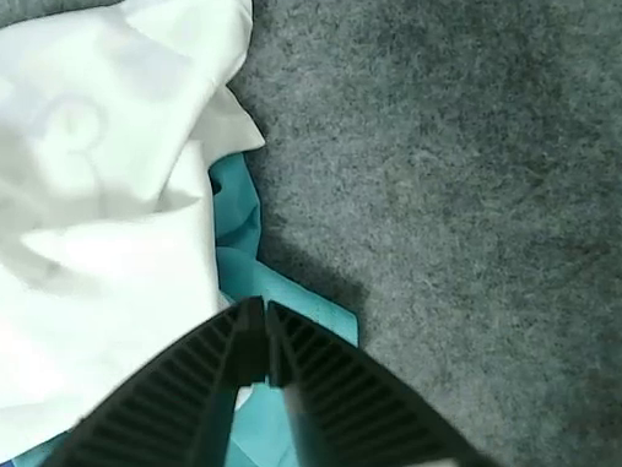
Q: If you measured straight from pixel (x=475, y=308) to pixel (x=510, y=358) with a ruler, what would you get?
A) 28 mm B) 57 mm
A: A
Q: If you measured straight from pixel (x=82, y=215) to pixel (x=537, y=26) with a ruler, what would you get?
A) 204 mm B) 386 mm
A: A
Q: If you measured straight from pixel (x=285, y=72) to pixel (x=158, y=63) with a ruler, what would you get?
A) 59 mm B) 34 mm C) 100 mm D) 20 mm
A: A
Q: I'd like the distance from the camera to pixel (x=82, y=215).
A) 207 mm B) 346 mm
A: A
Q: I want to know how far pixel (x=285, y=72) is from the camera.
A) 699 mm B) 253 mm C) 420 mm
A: B
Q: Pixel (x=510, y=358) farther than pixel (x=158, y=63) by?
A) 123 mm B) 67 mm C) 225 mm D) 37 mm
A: D
